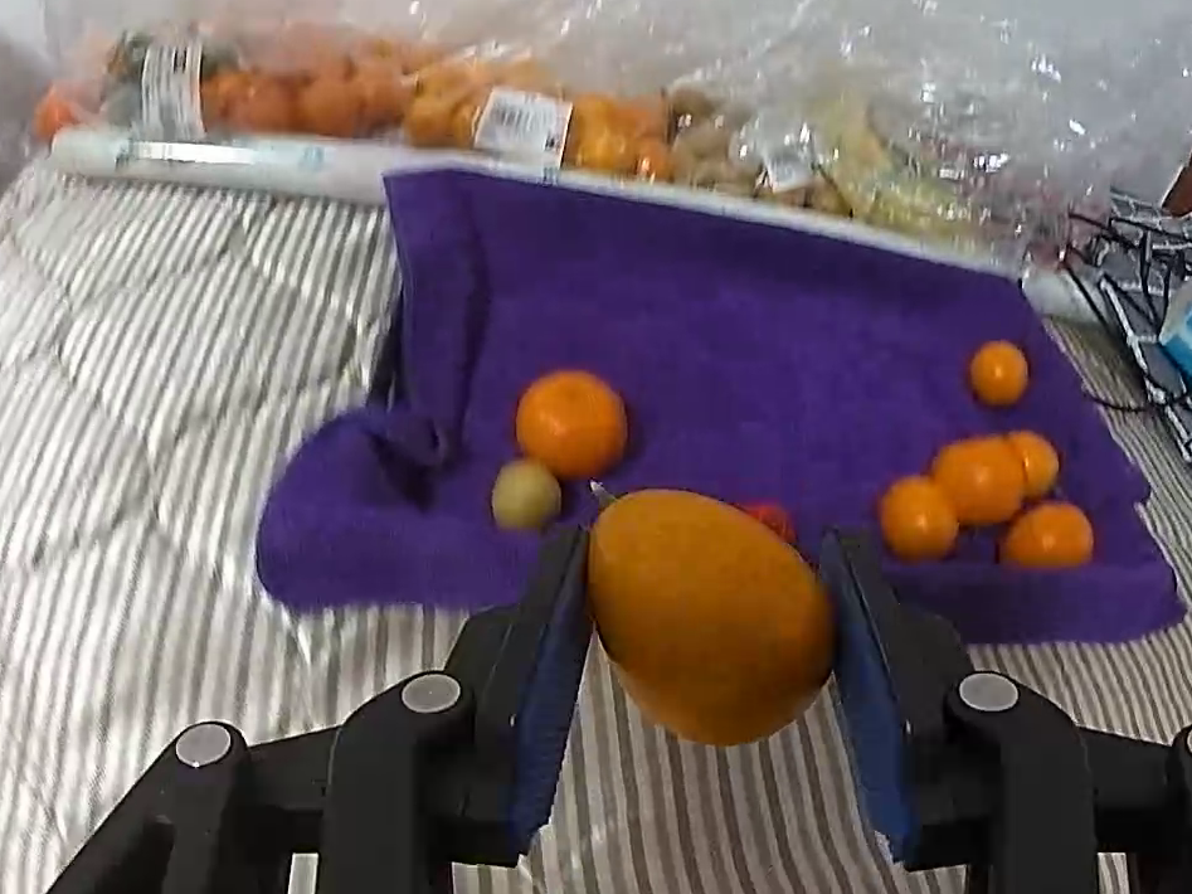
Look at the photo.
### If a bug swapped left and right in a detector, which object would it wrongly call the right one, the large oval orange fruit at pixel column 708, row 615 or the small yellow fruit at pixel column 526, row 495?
the small yellow fruit

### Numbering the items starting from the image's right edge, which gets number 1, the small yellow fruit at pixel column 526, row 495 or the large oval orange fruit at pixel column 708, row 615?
the large oval orange fruit

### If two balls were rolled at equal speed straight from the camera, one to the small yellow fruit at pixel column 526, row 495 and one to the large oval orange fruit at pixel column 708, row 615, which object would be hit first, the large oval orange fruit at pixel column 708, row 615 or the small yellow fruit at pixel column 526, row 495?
the large oval orange fruit

